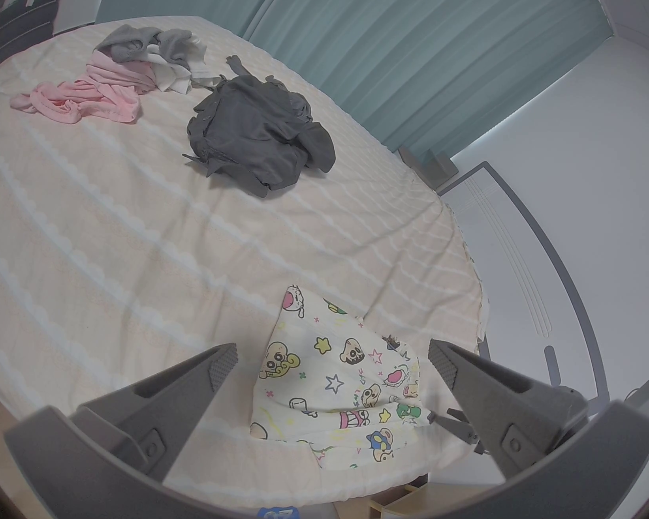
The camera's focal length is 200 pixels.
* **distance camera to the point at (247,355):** 22 centimetres
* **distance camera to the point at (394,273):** 49 centimetres
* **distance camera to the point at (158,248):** 21 centimetres
